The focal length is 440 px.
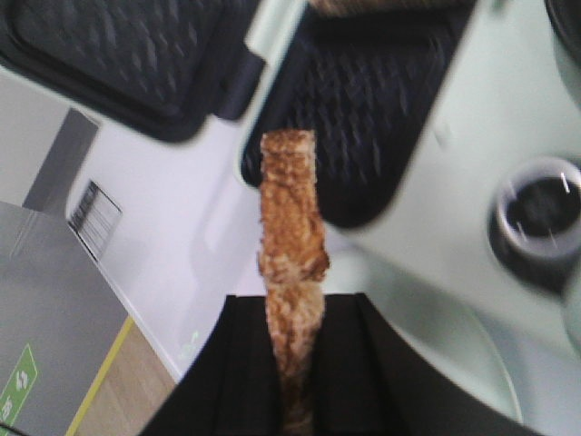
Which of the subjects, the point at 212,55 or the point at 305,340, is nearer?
the point at 305,340

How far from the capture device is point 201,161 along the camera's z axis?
0.447 m

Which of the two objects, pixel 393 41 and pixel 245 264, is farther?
pixel 245 264

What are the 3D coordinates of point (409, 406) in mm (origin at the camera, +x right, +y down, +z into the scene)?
(19, 32, 74)

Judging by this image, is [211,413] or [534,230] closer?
[211,413]

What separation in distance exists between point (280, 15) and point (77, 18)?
0.425ft

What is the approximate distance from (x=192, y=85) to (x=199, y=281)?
6.91 inches

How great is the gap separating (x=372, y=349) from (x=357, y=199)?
14.0 centimetres

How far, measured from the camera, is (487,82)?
0.195m

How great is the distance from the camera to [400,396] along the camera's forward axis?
7.6 centimetres

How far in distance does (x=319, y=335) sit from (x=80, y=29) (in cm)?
26.3

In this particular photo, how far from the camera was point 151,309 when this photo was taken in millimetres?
448

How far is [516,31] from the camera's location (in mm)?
192

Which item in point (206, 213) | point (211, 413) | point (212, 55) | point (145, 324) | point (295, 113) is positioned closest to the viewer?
point (211, 413)

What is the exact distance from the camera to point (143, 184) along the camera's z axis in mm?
521

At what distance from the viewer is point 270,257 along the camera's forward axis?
0.313ft

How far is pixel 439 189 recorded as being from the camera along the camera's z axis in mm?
196

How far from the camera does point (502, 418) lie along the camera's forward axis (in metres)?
0.069

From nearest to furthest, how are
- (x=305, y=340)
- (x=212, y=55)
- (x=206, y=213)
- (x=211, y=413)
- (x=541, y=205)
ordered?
(x=211, y=413) → (x=305, y=340) → (x=541, y=205) → (x=212, y=55) → (x=206, y=213)

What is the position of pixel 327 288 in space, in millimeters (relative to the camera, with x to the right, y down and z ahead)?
(22, 52, 288)

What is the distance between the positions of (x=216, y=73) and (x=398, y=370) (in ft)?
0.926

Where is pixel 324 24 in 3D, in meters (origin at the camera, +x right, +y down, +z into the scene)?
(0.019, -0.115, 0.280)

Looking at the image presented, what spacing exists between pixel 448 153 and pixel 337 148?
0.219 ft
